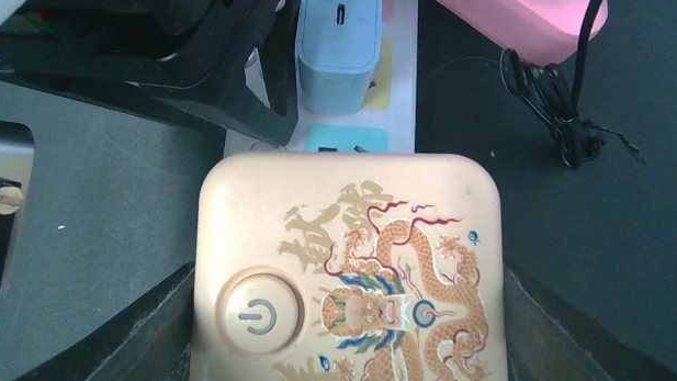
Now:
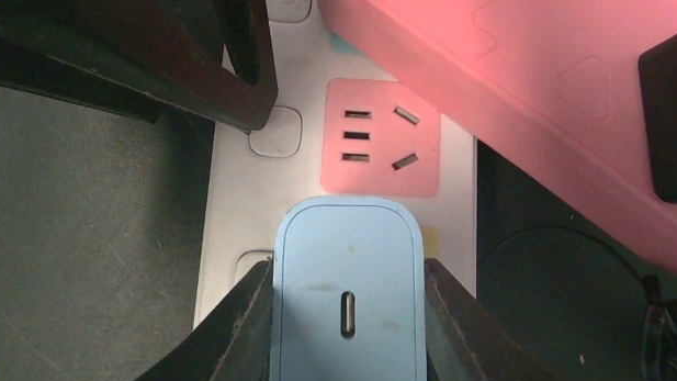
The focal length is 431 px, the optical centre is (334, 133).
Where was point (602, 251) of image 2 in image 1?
[507, 87]
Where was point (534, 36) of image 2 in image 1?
out of view
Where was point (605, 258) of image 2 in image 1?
[509, 91]
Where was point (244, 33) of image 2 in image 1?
moved
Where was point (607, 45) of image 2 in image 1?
out of view
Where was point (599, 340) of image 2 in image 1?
[504, 143]
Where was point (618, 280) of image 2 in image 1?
[517, 105]
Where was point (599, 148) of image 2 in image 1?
out of view
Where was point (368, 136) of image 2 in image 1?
out of view
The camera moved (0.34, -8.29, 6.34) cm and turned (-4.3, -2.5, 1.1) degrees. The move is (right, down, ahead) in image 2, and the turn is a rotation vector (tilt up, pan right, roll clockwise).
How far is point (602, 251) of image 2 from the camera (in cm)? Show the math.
In image 1: (507, 87)
Lens distortion: small
With the camera's turn undone = (507, 87) rotated by (4.3, 2.5, -1.1) degrees = (530, 49)
Shift in y = 49 - 251 = -202 px
Pixels from centre = 49 - 133 = -84 px
Depth = (focal length * move down - pixels from centre * move ahead) / shift = (431 * (-8.29) - (-84) * 6.34) / (-202) = (-3572.99 - (-532.56)) / (-202) = -3040.43 / (-202) = 15.1 cm
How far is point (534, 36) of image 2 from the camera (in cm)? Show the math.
In image 1: out of view, so can't triangulate
Depth by eye: about 9.8 cm
